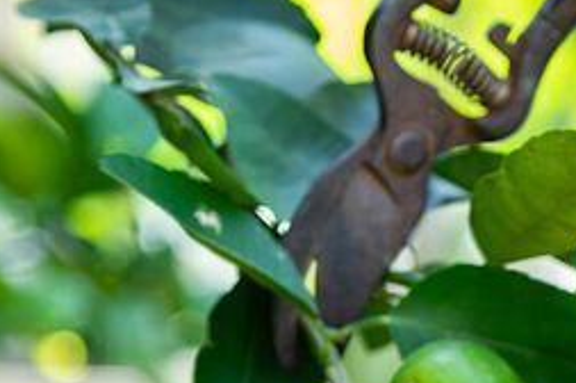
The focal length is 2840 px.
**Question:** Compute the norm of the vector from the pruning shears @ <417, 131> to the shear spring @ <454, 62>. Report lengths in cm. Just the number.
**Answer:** 2.2

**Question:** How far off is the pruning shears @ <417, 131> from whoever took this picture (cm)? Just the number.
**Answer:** 77.1

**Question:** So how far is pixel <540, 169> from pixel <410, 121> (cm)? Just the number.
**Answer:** 8.5

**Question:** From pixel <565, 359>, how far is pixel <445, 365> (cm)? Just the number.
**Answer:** 5.9

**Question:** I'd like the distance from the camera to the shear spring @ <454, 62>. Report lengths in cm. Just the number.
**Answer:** 76.3

